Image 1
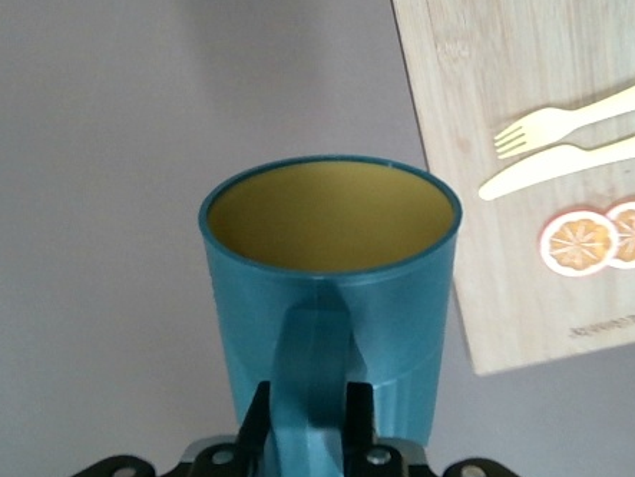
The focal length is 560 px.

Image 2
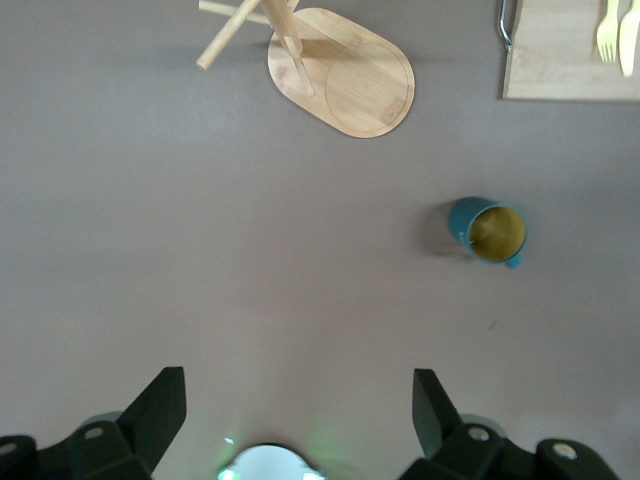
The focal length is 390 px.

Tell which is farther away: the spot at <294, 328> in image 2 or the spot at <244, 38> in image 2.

spot at <294, 328> in image 2

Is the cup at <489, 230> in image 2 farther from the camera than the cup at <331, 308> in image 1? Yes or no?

Yes.

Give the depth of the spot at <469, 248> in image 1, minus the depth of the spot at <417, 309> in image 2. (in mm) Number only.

-216

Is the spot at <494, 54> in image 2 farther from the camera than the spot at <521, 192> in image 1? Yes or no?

Yes.

